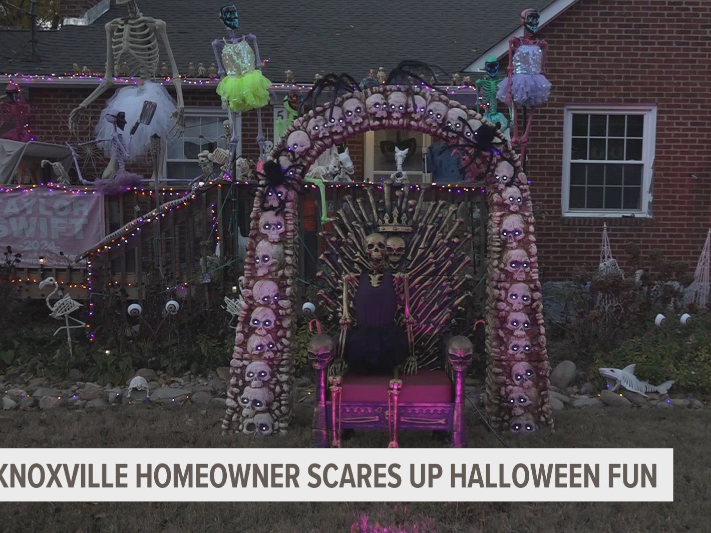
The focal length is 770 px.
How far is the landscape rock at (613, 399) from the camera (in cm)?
635.2
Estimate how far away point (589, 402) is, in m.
6.352
